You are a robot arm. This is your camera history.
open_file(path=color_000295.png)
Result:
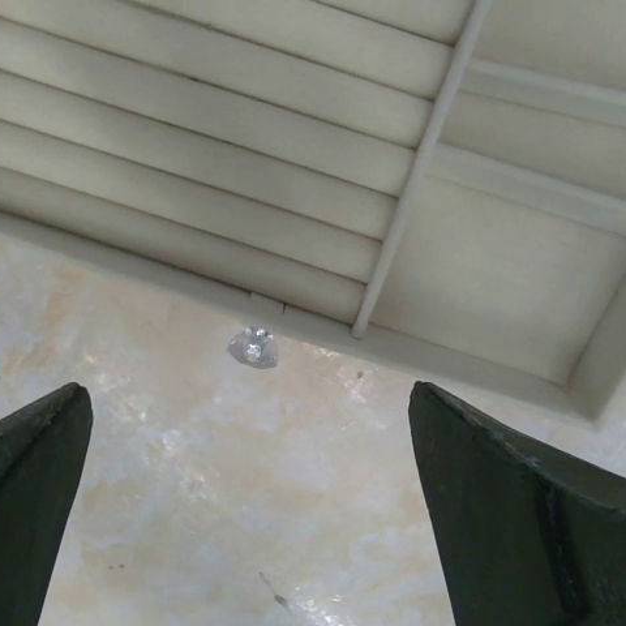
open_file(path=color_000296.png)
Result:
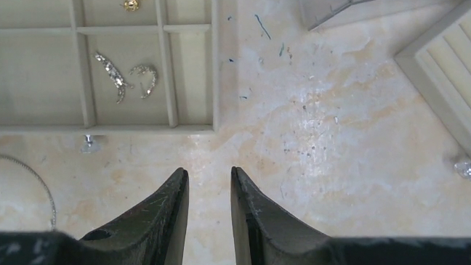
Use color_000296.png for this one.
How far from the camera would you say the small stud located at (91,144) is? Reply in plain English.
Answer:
Approximately 27.4 centimeters.
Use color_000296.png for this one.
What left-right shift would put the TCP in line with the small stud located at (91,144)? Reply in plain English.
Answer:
10.6 centimeters to the left.
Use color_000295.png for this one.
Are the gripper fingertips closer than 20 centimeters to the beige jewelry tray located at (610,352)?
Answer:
Yes.
